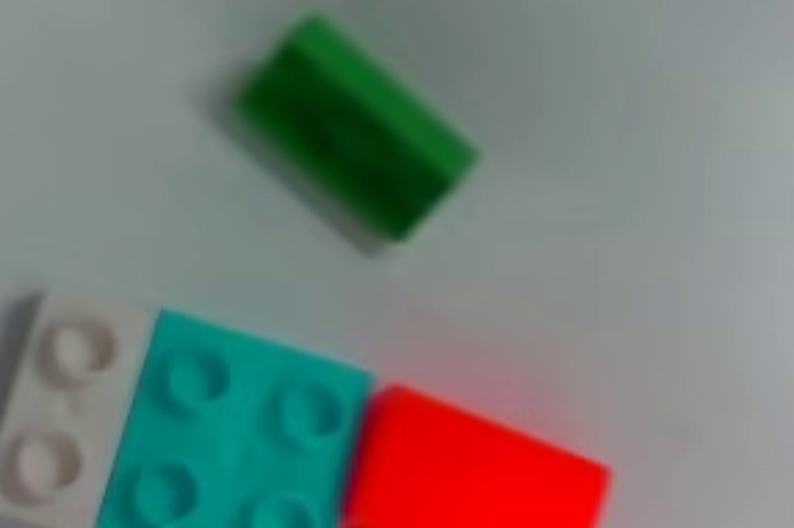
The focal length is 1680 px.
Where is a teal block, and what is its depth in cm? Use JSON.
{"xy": [233, 465], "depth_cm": 22.5}
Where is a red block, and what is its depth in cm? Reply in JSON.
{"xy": [455, 485], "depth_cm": 22.4}
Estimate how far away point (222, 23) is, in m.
0.25
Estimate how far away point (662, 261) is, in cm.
24.7
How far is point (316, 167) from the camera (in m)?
0.24
